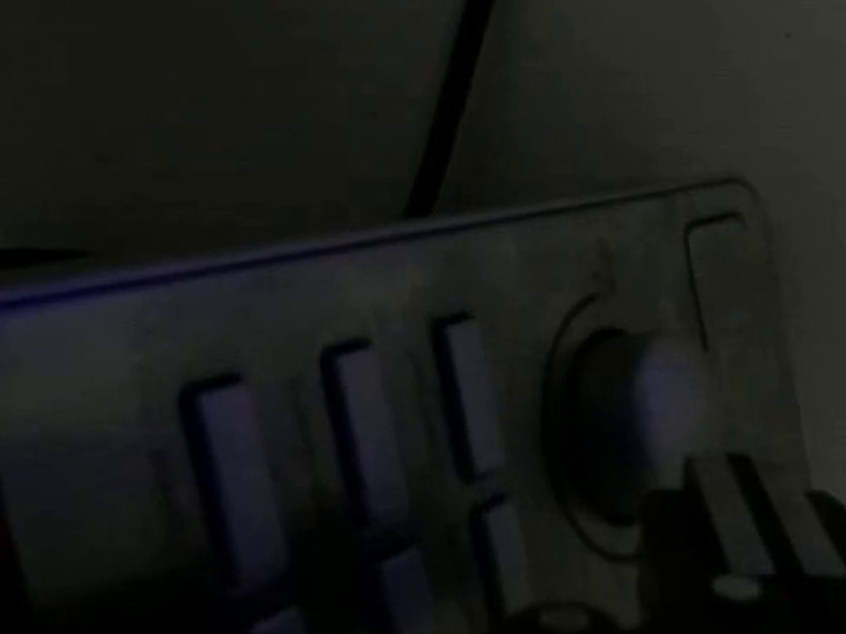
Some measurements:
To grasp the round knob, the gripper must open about 2.5 centimeters.
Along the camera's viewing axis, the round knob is 19.6 centimeters out.
